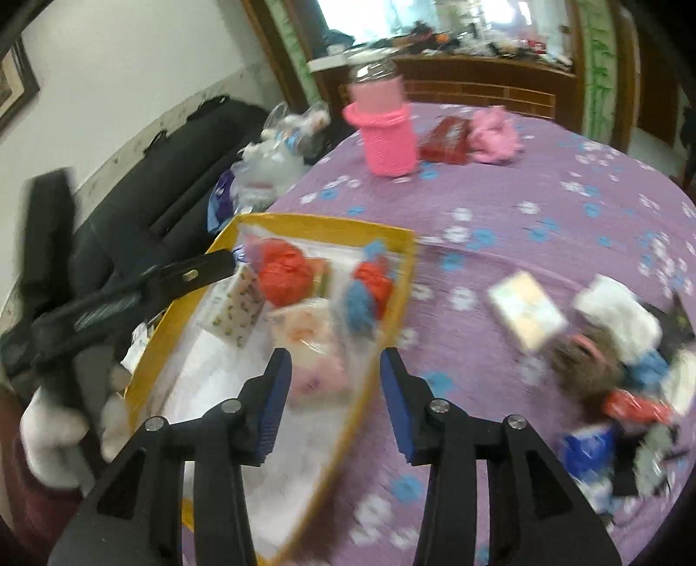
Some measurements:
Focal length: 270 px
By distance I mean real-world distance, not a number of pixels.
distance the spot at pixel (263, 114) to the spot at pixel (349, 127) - 475 millimeters
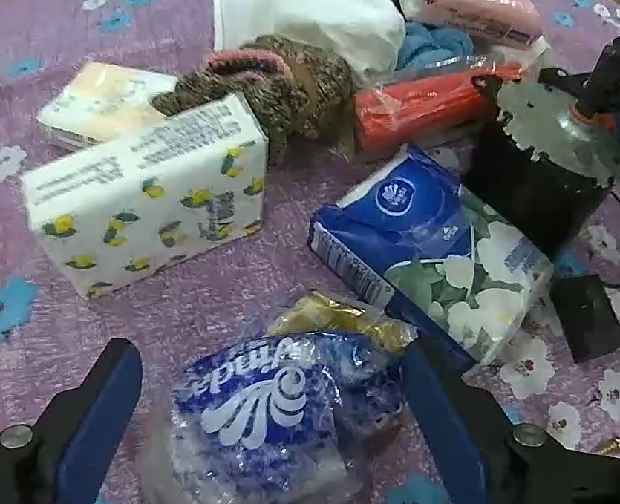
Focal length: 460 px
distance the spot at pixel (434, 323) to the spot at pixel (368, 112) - 78 millimeters
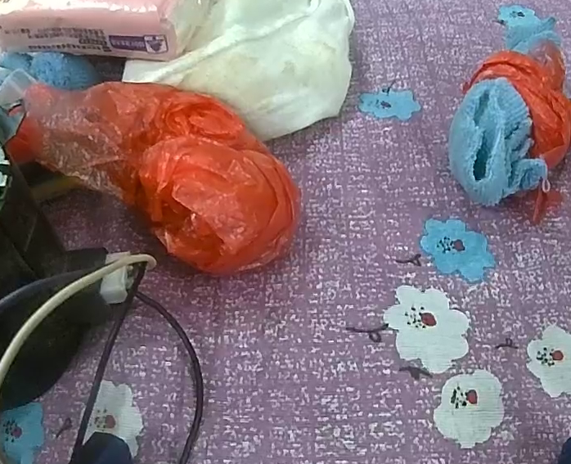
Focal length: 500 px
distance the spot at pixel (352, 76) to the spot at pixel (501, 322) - 119 millimeters
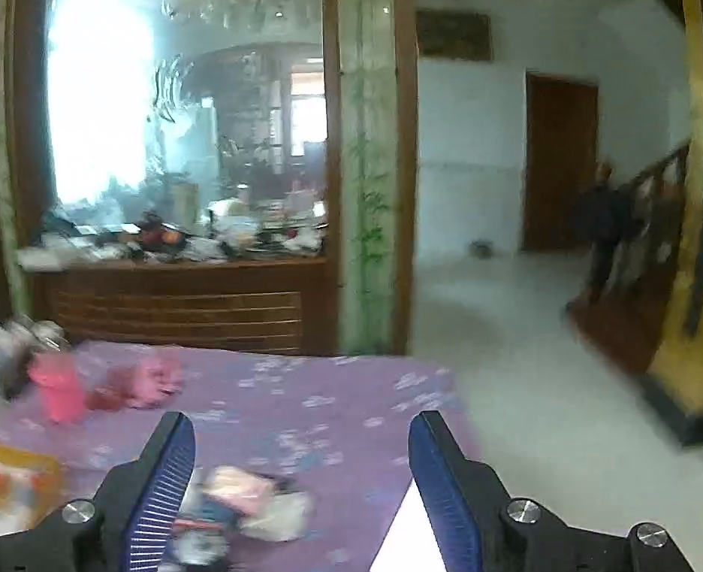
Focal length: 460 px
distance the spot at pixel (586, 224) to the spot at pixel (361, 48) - 2253 millimeters
